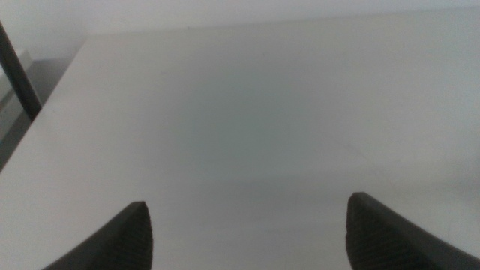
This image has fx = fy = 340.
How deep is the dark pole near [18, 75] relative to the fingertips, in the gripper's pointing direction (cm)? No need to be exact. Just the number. 30
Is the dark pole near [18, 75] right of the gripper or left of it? left
